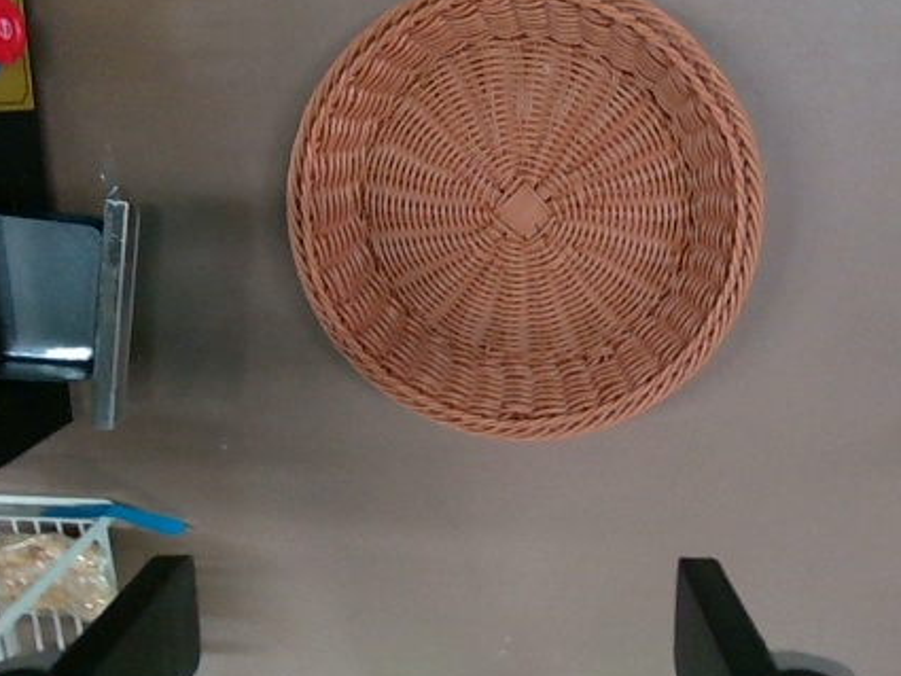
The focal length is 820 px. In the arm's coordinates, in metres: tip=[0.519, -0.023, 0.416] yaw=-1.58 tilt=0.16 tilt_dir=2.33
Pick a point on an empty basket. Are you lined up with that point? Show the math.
Empty basket: at (528, 202)
Going straight down, the gripper lands at: (549, 223)
Error right in the picture ≈ -0.013 m
Error up in the picture ≈ 0.015 m
Picture right, in the arm's axes = (cos(yaw), sin(yaw)) = (cos(-1.58), sin(-1.58)) = (-0.009, -1.000)
Picture up, in the arm's axes = (-sin(yaw), cos(yaw)) = (1.000, -0.009)
Move = error right · picture right + error up · picture up = -0.013 · (-0.009, -1.000) + 0.015 · (1.000, -0.009) = (0.015, 0.013) m
New position = tip + move = (0.519, -0.023) + (0.015, 0.013) = (0.534, -0.010) m
Distance to move = √(0.015² + 0.013²) = 0.01985 m
Lined up (within 0.02 m)? 0.01985 < 0.02, so yes
